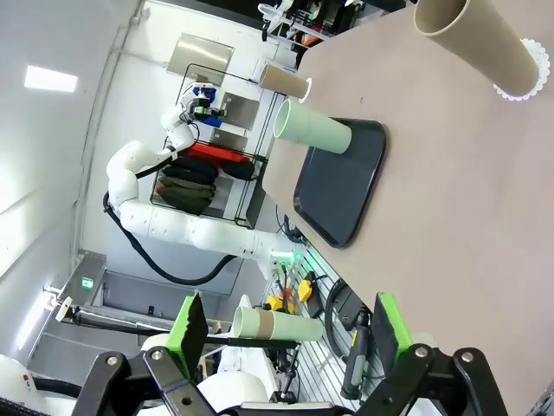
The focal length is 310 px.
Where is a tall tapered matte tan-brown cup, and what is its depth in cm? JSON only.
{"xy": [278, 80], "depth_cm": 96.8}
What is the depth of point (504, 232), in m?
0.29
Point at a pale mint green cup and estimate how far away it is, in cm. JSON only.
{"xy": [299, 125], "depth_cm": 61.2}
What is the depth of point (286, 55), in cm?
418.7
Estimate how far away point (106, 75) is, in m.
3.62
